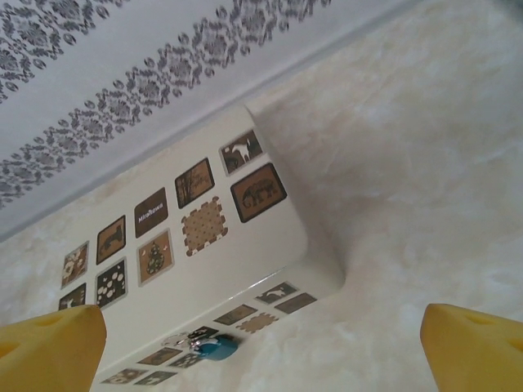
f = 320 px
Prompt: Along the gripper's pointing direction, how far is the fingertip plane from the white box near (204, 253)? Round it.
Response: 13 cm

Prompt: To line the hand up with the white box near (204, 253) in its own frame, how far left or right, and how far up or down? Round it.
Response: left: 4 cm, down: 7 cm

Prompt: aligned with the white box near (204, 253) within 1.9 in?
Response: no

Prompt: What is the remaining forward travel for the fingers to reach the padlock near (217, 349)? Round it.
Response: 11 cm

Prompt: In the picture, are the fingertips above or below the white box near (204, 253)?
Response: below

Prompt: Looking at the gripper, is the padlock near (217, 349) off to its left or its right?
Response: left

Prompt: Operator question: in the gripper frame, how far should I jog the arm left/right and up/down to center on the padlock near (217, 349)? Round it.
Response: left: 4 cm, down: 15 cm

